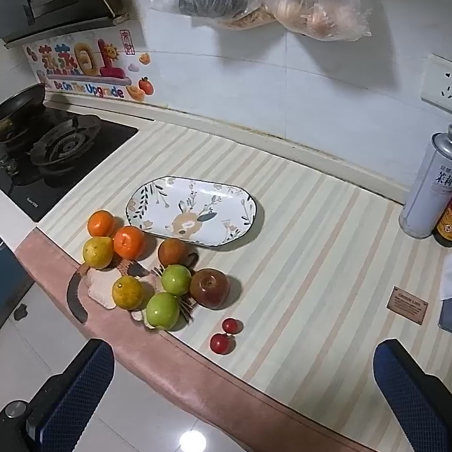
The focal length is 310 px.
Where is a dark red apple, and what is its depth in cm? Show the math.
Position in the image: (210, 283)
Edges: (191, 281), (228, 294)
Size in the image = √((228 - 191)² + (294 - 281)²) = 39 px
True size ≈ 6.4 cm
Depth = focal length × true size / size in the image = 310 × 6.4 / 39 = 50.9 cm
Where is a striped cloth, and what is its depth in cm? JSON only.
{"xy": [317, 267], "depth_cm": 56.2}
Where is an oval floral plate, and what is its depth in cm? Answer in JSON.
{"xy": [201, 212], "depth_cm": 64.2}
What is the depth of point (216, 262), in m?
0.581
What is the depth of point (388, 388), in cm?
9.8
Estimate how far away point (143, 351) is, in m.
0.491
